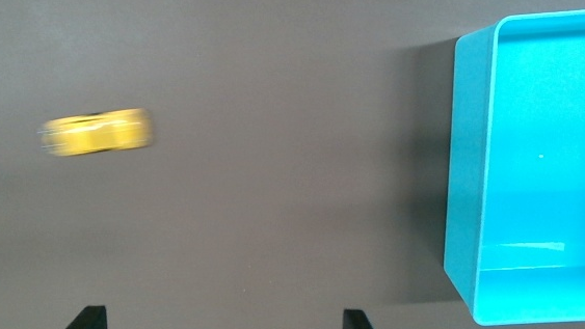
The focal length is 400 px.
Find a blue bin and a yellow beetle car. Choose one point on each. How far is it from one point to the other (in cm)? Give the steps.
Blue bin: pixel (514, 255), depth ≈ 51.9 cm
Yellow beetle car: pixel (124, 129), depth ≈ 49.3 cm
Offset across the image ≈ 52.5 cm
Depth offset = 51.9 - 49.3 = 2.6 cm
Straight-line distance = √(offset across the image² + depth offset²) = √(52.5² + 2.6²) = 52.6 cm
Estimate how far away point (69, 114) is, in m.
0.495
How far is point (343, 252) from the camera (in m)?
0.529
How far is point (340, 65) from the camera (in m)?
0.473
